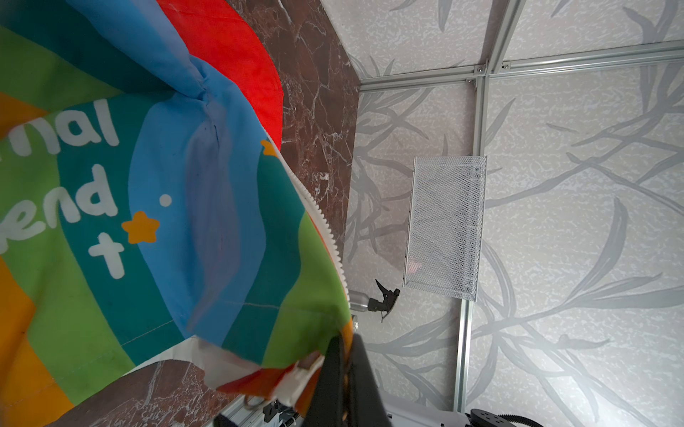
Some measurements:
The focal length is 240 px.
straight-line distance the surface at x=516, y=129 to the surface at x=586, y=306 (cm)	46.6
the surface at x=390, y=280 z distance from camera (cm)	77.9
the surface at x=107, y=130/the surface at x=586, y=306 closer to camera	surface at x=107, y=130
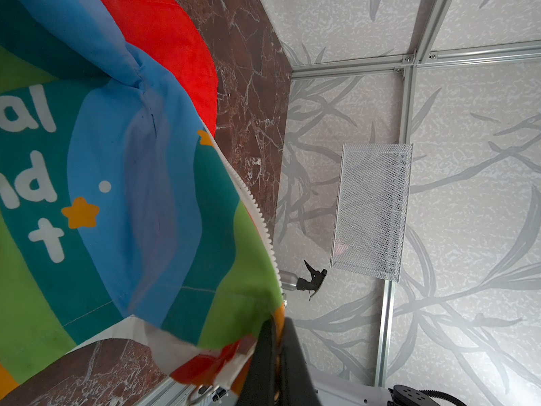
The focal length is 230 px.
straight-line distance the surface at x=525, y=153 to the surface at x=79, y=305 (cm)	95.3
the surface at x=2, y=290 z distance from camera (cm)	15.4
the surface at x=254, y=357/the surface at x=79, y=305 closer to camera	surface at x=254, y=357
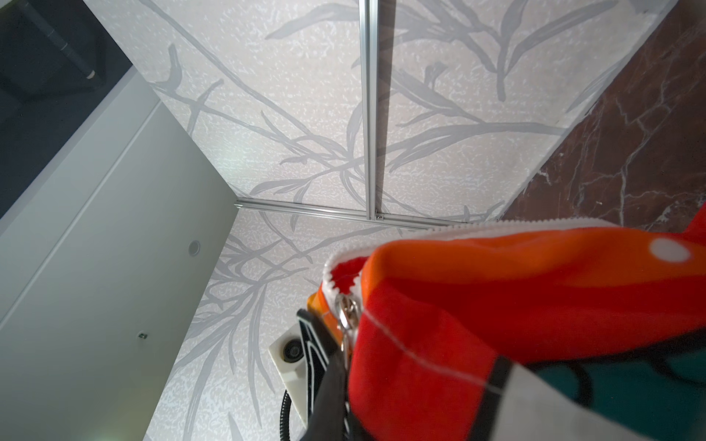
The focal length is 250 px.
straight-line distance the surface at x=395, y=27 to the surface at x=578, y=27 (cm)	27.3
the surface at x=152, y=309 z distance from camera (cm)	190.1
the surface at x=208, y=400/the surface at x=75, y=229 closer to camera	surface at x=208, y=400
